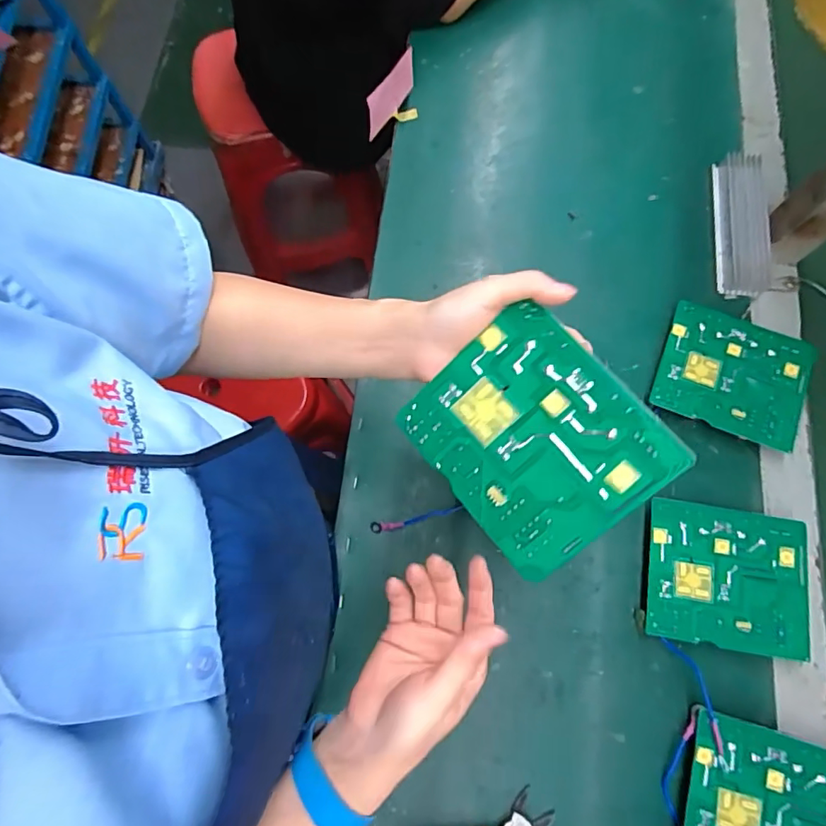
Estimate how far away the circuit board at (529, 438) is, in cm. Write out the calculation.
Opposite edges: (455, 356), (617, 522)
Actual span ≈ 13.5 cm
Span in pixels = √((617 − 455)² + (522 − 356)²) = 232 px
Focal length ≈ 510 px
Depth = focal length × actual span ÷ span in pixels = 510 × 13.5 ÷ 232 = 29.7 cm
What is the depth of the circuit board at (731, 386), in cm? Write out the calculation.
Opposite edges: (662, 352), (804, 403)
Actual span ≈ 14.4 cm
Span in pixels = √((804 − 662)² + (403 − 352)²) = 151 px
Depth = focal length × actual span ÷ span in pixels = 510 × 14.4 ÷ 151 = 48.6 cm
